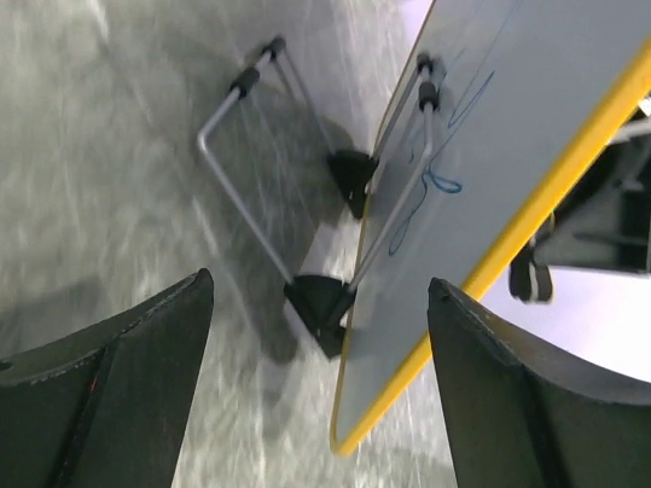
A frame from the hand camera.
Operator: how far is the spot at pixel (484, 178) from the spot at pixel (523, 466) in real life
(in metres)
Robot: 0.109 m.
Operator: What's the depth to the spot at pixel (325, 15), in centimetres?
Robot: 44.6 cm.
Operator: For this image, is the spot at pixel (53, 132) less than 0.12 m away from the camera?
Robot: No.
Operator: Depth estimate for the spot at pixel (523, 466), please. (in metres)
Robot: 0.074 m.
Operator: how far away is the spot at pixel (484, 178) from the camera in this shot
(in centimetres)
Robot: 16.3 cm.
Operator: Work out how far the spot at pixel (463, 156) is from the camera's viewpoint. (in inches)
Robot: 7.6 in.
